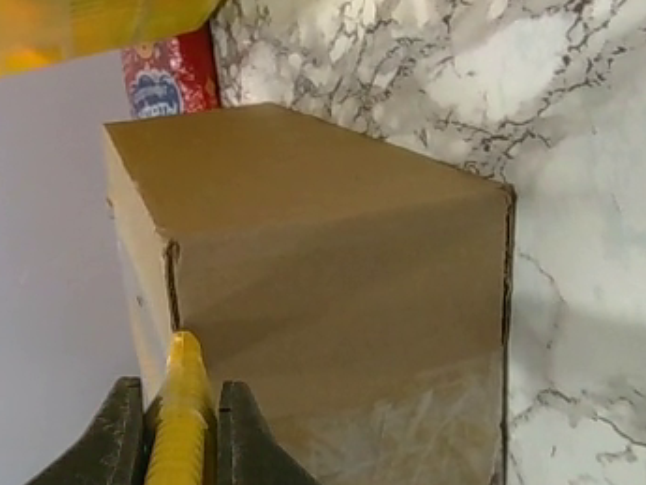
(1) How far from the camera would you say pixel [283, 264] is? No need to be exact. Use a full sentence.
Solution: Pixel [283, 264] lies at roughly 21 cm from the camera.
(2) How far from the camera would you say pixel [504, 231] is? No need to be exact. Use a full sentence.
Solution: Pixel [504, 231] lies at roughly 23 cm from the camera.
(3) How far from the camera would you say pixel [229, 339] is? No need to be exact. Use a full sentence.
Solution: Pixel [229, 339] lies at roughly 21 cm from the camera.
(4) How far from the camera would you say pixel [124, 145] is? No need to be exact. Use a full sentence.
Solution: Pixel [124, 145] lies at roughly 32 cm from the camera.
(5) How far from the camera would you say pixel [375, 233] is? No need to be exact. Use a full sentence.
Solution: Pixel [375, 233] lies at roughly 21 cm from the camera.
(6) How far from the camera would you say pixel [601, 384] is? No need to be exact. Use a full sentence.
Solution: Pixel [601, 384] lies at roughly 20 cm from the camera.
